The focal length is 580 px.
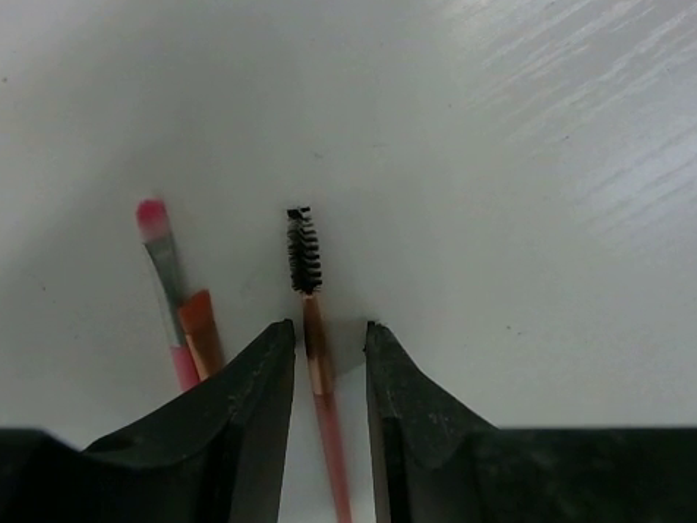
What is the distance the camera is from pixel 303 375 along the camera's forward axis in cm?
15.7

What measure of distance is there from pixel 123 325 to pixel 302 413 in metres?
0.05

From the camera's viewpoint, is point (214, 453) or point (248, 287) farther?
point (248, 287)

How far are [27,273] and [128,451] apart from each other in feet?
0.33

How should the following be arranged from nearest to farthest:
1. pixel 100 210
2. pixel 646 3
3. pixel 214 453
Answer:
pixel 214 453 < pixel 646 3 < pixel 100 210

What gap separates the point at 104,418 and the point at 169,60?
103 millimetres

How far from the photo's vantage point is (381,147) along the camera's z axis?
0.13 meters

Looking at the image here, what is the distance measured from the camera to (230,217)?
139 mm

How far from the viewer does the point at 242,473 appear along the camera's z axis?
85 millimetres

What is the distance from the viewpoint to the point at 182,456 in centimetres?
6.4

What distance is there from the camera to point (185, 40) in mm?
122

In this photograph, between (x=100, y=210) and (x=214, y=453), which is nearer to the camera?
(x=214, y=453)

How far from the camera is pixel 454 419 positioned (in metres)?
0.08

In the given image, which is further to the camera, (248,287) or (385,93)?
(248,287)

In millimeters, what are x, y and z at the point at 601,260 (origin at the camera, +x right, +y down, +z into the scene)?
(62, 0, 139)

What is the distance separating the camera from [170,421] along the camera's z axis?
0.08 metres

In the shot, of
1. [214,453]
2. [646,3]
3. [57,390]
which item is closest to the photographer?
[214,453]

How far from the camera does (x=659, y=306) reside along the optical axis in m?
0.14

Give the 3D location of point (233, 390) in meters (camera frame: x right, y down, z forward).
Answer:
(-0.019, 0.022, 0.097)

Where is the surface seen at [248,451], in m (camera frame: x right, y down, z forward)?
(-0.016, 0.030, 0.090)

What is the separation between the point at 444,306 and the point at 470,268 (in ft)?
0.04

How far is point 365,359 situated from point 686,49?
10.3 cm
